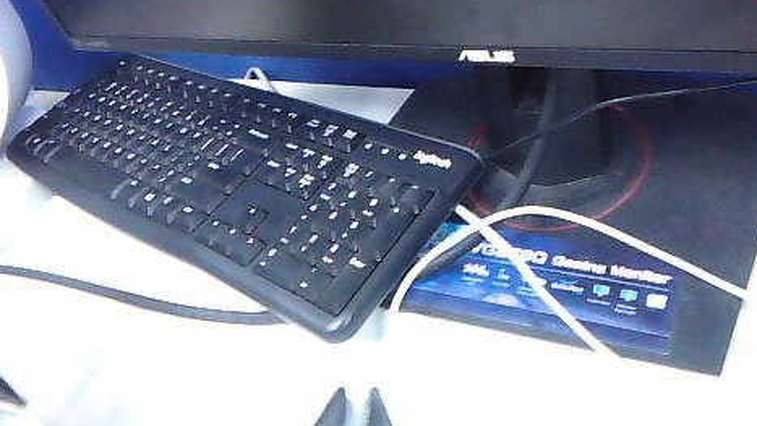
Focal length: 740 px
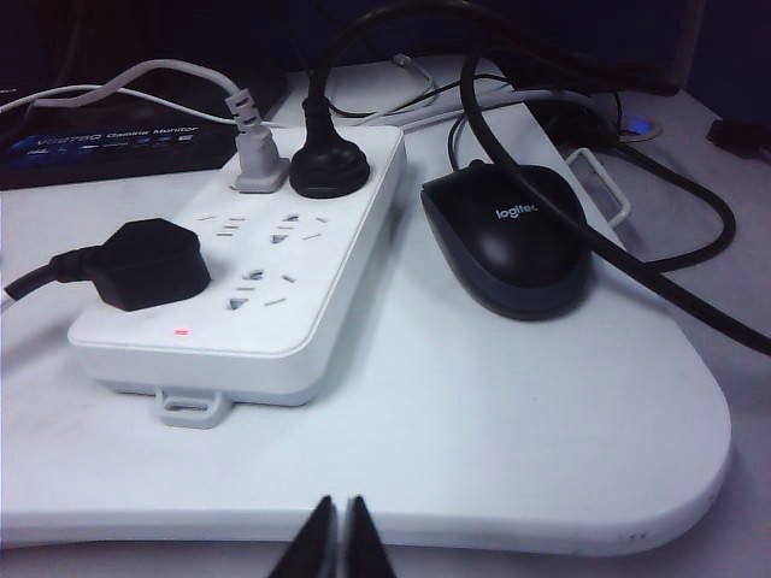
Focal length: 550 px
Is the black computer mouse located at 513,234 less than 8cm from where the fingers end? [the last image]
no
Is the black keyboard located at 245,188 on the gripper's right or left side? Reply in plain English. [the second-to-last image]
Should be left.
